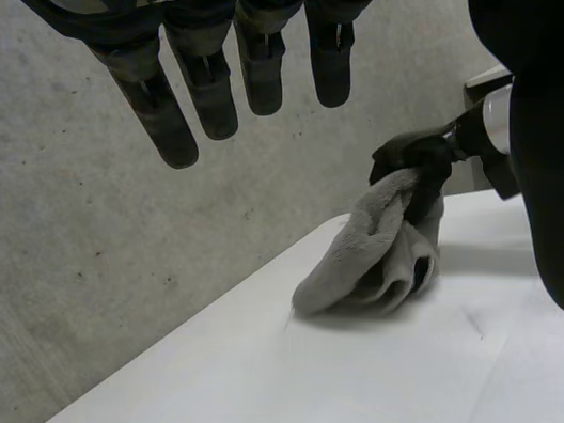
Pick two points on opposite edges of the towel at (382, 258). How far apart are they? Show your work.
Physical span ≈ 12.1 cm
Edge pixels: (342, 230), (423, 287)
Span in the image = sqrt((423 - 342)^2 + (287 - 230)^2) = 99 px
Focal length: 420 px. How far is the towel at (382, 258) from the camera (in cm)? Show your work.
Distance from the camera = focal length * physical span / span in the image = 420 * 12.1 / 99 = 51.3 cm
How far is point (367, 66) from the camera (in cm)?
117.2
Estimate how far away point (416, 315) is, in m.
0.465
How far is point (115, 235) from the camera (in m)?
0.644
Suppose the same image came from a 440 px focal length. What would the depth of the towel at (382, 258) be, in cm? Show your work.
Distance from the camera = focal length * physical span / span in the image = 440 * 12.1 / 99 = 53.8 cm
